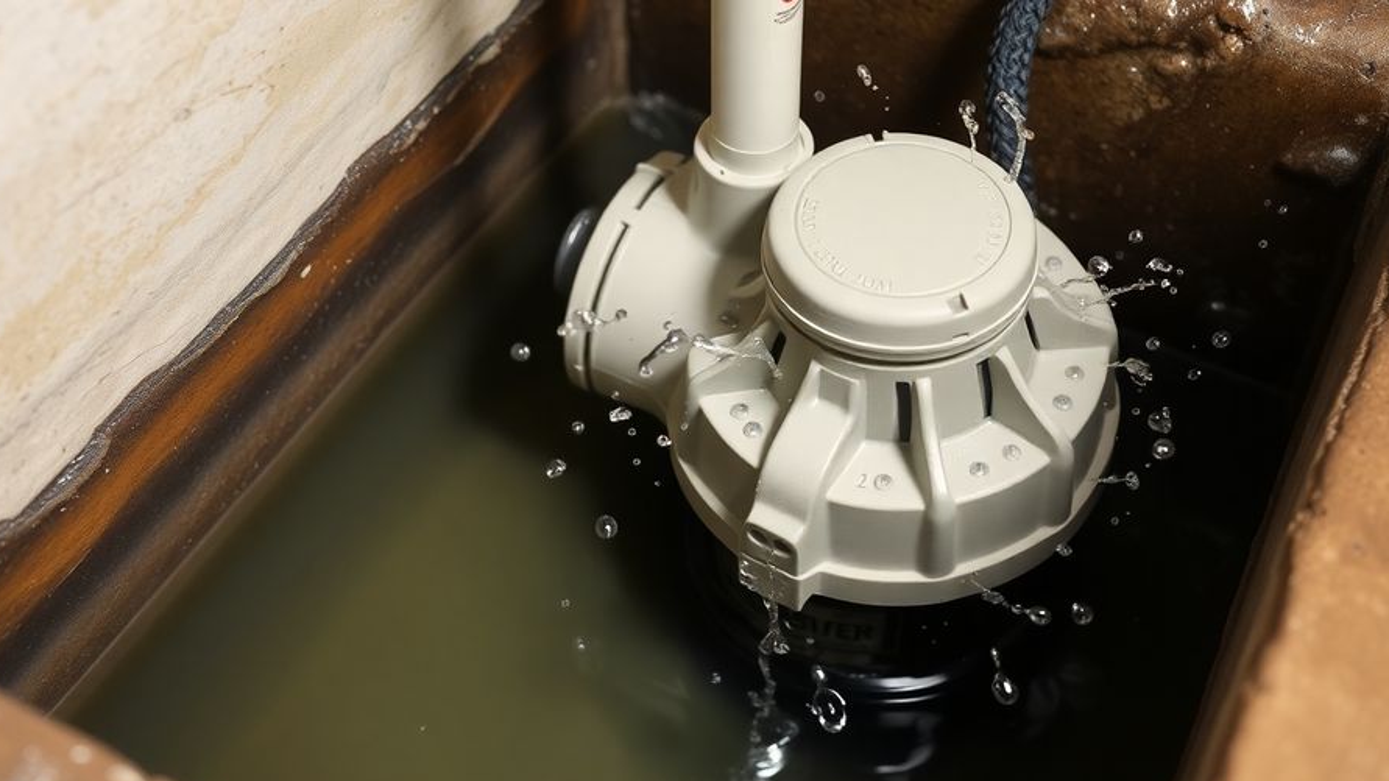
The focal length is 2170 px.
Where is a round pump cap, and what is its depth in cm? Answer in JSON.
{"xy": [901, 250], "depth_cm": 84.8}
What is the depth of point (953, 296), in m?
0.831
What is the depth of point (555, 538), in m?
1.079
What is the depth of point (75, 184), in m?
0.836
